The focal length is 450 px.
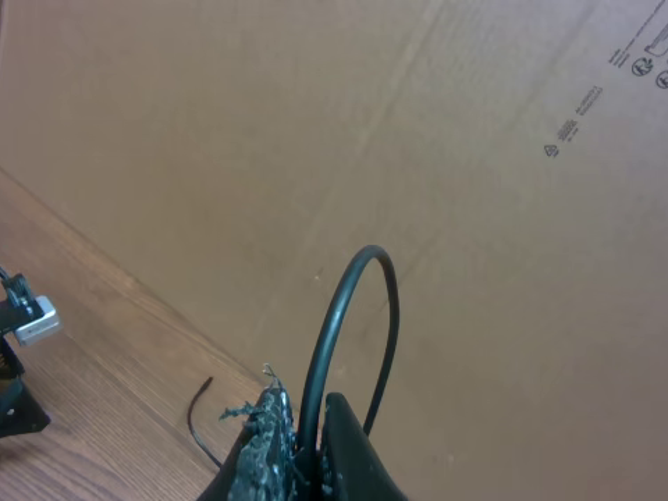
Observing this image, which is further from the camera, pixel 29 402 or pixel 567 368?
pixel 567 368

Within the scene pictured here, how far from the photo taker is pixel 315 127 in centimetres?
58.2

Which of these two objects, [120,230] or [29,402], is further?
[120,230]

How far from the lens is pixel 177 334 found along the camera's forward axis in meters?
0.73

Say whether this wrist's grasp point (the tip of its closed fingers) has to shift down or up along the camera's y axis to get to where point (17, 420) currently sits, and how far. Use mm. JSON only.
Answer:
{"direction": "down", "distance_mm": 136}

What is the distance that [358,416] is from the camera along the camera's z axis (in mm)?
677

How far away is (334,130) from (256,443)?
1.758 feet

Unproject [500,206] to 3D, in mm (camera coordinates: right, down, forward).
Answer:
(187, -50, 515)

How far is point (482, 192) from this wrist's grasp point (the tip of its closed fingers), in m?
0.47

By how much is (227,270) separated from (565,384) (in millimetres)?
486

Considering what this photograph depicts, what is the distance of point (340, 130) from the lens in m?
0.57

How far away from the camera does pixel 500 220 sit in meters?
0.52

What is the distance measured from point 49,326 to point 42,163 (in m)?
0.51

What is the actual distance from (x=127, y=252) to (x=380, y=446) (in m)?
0.54

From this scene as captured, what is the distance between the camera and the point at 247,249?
0.68 metres

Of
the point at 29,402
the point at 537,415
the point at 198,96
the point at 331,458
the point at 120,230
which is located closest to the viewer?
the point at 331,458

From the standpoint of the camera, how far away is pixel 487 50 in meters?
0.48

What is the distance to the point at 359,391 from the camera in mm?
665

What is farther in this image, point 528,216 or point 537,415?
point 537,415

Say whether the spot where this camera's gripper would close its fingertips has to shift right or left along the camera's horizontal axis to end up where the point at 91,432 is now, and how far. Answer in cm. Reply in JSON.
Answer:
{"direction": "left", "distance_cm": 29.8}

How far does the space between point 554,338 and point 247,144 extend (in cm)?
46.4

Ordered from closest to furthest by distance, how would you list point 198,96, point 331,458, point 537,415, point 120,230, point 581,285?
point 331,458 < point 581,285 < point 537,415 < point 198,96 < point 120,230

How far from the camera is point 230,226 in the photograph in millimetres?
679

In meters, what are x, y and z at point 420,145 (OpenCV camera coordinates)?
(0.101, -0.123, 0.534)

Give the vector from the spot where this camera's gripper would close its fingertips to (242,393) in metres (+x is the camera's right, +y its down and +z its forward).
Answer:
(-0.138, 0.187, 0.601)

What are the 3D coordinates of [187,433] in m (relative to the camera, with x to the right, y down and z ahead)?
(-0.199, 0.247, 0.602)

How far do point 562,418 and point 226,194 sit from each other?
1.751 ft
